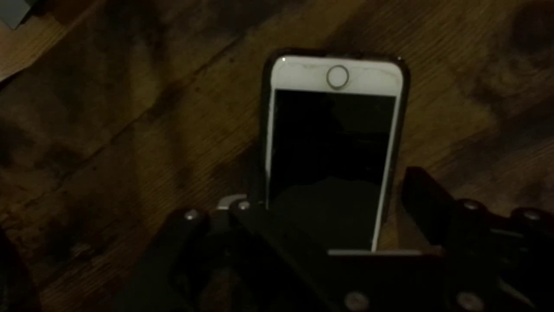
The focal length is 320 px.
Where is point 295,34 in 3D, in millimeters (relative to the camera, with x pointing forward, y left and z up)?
(154, -8, 60)

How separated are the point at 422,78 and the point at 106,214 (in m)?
0.18

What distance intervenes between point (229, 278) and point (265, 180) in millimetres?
74

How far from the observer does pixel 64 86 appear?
158 mm

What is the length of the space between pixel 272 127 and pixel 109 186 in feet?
0.32

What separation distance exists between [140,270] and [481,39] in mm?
179

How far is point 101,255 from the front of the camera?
0.18 m

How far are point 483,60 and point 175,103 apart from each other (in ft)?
0.52

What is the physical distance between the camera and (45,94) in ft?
0.52

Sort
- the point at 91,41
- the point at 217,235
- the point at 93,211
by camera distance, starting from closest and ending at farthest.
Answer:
the point at 217,235 < the point at 91,41 < the point at 93,211

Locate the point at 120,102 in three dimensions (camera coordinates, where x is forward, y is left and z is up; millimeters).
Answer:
(161, 80, 27)

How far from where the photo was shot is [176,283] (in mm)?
83

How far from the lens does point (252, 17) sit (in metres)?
0.15

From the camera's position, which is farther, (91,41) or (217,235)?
(91,41)

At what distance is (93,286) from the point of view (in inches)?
7.50

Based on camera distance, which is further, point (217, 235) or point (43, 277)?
point (43, 277)

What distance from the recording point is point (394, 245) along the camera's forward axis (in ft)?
0.62

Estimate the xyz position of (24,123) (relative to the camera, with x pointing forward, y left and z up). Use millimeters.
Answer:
(162, 130, 17)

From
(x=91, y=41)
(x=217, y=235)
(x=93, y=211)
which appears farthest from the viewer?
(x=93, y=211)

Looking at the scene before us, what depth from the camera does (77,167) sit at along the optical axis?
0.17 m

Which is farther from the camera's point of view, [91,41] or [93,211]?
[93,211]

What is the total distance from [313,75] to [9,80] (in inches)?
5.86

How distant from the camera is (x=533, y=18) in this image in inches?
6.13
